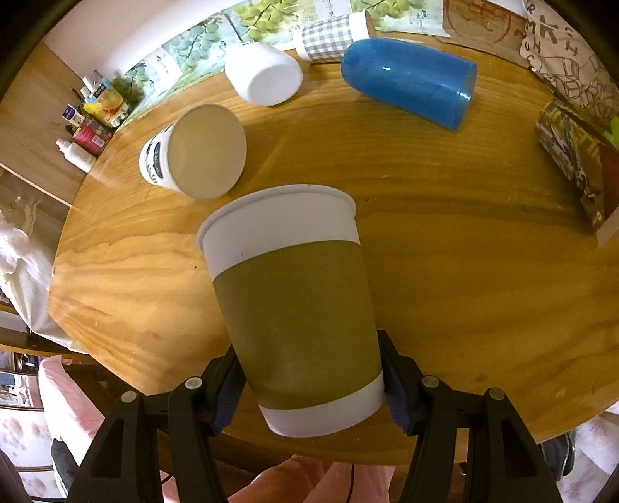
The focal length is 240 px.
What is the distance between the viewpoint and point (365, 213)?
14.2 centimetres

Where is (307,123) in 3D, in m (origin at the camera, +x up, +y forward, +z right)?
(0.126, 0.174, -0.005)

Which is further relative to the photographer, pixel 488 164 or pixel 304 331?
pixel 488 164

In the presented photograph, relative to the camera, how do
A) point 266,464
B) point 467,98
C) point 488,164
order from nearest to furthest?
point 467,98
point 488,164
point 266,464

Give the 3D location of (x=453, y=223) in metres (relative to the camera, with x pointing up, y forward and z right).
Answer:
(0.031, 0.128, 0.087)

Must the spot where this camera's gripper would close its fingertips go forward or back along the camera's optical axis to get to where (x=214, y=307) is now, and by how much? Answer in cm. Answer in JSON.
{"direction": "forward", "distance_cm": 2.2}

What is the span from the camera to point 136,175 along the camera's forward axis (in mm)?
231

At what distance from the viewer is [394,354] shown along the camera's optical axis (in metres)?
0.093

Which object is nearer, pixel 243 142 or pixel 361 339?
pixel 361 339

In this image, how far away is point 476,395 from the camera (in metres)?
0.067

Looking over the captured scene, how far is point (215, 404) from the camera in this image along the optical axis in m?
0.067

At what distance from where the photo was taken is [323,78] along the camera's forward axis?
191 millimetres

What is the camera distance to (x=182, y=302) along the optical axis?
0.521ft

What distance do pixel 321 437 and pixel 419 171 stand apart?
18.0cm

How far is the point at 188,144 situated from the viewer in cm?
12.3

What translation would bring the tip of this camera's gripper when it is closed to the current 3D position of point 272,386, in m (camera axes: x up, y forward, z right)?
(-0.004, -0.051, -0.016)

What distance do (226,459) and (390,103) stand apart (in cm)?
125.5

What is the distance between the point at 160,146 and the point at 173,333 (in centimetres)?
13.7

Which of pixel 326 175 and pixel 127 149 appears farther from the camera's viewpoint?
pixel 127 149

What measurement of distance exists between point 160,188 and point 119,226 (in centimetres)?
7.8

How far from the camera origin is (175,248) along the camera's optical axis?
0.174 meters

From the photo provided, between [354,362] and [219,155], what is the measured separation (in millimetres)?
159

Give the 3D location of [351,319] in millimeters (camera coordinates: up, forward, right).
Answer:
(-16, 81, 13)

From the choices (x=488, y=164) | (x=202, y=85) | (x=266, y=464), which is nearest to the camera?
(x=488, y=164)

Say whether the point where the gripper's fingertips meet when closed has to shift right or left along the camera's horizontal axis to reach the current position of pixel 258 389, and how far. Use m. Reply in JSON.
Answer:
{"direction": "left", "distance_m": 0.022}

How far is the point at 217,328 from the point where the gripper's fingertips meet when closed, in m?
0.067
